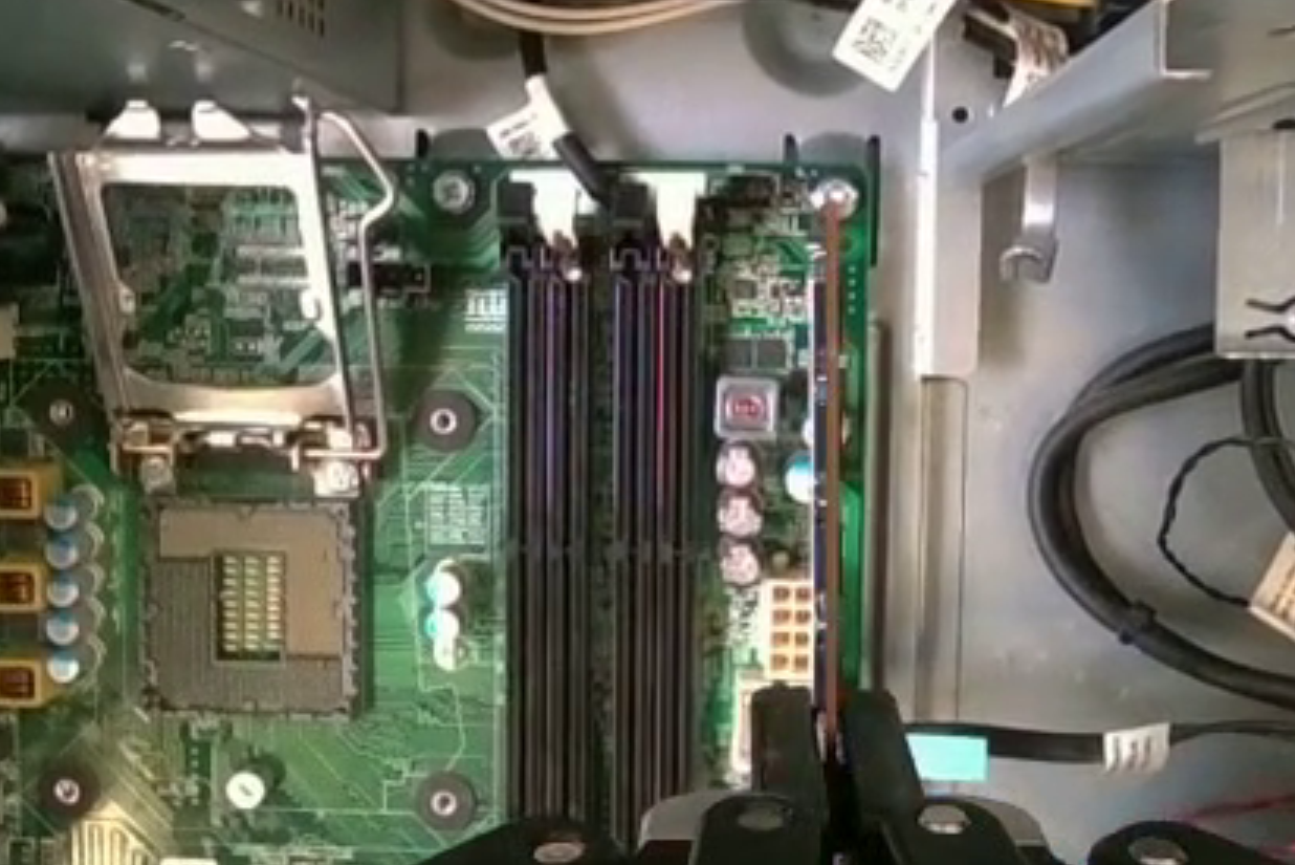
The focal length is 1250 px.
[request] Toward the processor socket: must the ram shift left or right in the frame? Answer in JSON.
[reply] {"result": "left"}
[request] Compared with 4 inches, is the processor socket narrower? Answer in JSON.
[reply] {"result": true}
